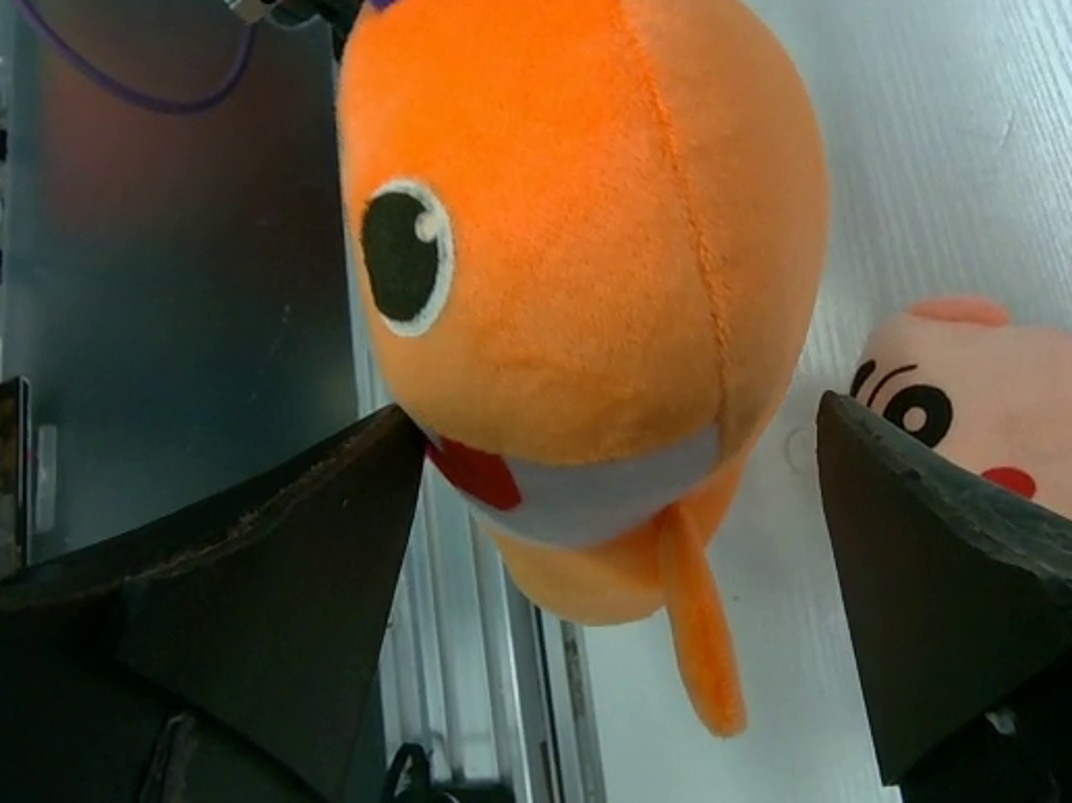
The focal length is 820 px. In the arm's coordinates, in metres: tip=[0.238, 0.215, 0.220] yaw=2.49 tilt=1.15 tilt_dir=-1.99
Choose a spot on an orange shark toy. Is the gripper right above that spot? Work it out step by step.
Orange shark toy: pixel (585, 175)
Going straight down, the gripper lands at: (618, 416)
Offset right in the image ≈ 0.016 m (measured in the arm's xy plane; from this camera angle, the point appears left of the landing spot)
Offset up in the image ≈ 0.030 m
Image right, in the arm's axes = (cos(yaw), sin(yaw)) = (cos(2.49), sin(2.49)) = (-0.795, 0.606)
Image up, in the arm's axes = (-sin(yaw), cos(yaw)) = (-0.606, -0.795)
Move = offset right · image right + offset up · image up = 0.016 · (-0.795, 0.606) + 0.030 · (-0.606, -0.795) = (-0.031, -0.014) m
Goal = tip + move = (0.238, 0.215) + (-0.031, -0.014) = (0.207, 0.201) m
Length of the move = √((-0.031)² + (-0.014)²) = 0.034 m
Lined up (within 0.02 m)? 0.034 ≥ 0.02, so no
